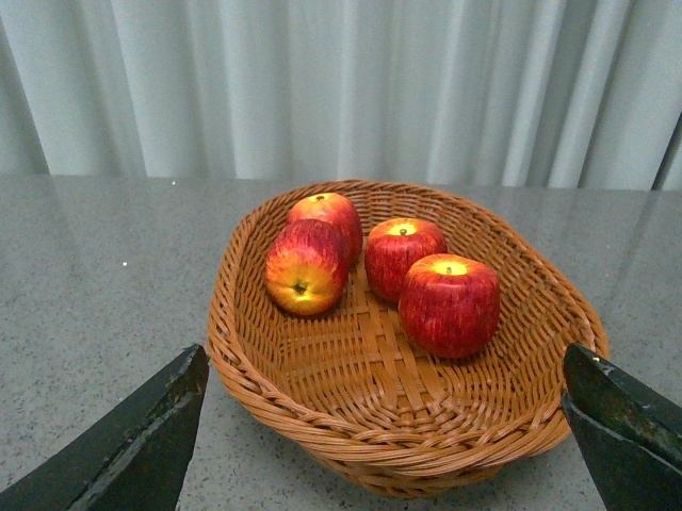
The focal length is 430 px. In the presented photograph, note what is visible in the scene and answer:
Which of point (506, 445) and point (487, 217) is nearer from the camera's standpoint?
point (506, 445)

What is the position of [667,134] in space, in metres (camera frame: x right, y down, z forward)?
(0.489, -0.191, 0.630)

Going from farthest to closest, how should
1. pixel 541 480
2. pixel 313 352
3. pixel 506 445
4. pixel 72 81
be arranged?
pixel 72 81 > pixel 313 352 > pixel 541 480 > pixel 506 445

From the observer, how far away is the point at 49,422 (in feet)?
0.868

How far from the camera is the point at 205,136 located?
67.8cm

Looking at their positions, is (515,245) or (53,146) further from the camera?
(53,146)

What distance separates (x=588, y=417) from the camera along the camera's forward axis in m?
0.088

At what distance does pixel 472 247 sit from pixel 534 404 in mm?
178

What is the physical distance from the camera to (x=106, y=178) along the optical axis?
0.668m

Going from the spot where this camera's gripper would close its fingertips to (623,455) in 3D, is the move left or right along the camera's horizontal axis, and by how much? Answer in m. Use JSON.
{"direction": "right", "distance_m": 0.045}

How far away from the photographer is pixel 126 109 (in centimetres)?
64.3

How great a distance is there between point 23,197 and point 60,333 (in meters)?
0.366

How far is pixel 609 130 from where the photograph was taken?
0.657 metres

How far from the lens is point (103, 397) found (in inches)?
11.10

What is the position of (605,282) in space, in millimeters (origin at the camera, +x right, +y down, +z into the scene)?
(266, 21, 423)

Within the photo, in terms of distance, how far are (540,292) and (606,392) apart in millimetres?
238

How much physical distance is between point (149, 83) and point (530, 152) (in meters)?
0.575

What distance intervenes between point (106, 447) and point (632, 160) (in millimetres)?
792

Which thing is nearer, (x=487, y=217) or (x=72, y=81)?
(x=487, y=217)

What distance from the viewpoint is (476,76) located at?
0.610m

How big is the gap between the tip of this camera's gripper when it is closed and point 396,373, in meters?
0.201

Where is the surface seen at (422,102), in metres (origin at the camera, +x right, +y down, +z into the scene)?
(0.123, -0.239, 0.637)

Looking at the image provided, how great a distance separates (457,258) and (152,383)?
0.252m

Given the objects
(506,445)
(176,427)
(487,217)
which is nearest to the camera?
(176,427)

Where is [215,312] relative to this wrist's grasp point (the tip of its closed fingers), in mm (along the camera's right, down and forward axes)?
(-84, 9, 153)

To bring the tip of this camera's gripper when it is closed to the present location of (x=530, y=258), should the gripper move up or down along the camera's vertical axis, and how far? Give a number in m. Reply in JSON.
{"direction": "up", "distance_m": 0.024}

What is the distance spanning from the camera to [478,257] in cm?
38.3
